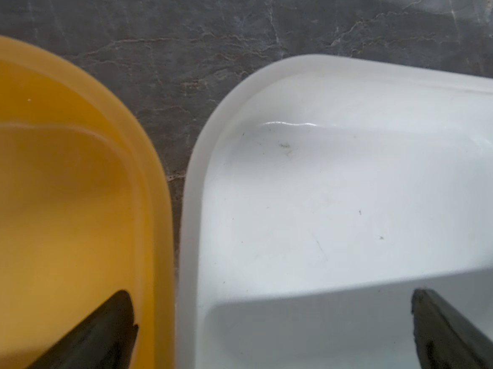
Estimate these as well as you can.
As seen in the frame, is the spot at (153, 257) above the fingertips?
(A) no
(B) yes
(B) yes
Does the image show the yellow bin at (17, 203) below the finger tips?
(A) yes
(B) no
(B) no
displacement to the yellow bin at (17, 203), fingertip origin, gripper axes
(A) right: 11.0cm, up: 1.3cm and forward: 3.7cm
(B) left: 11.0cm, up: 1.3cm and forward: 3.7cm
(B) left: 11.0cm, up: 1.3cm and forward: 3.7cm
